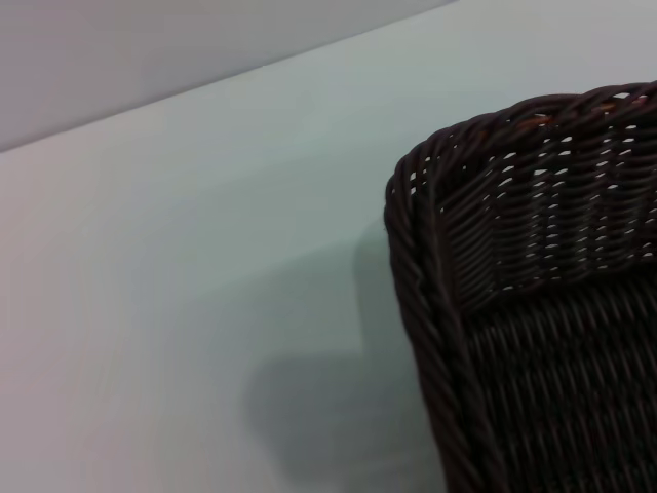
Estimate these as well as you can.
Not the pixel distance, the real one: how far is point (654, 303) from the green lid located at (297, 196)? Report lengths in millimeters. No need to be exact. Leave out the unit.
Not in view
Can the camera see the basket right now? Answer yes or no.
Yes
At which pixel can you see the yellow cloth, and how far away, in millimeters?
Not in the image
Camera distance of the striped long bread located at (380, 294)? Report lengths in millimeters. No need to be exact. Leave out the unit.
Not visible
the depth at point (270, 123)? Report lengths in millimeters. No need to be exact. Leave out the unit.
413
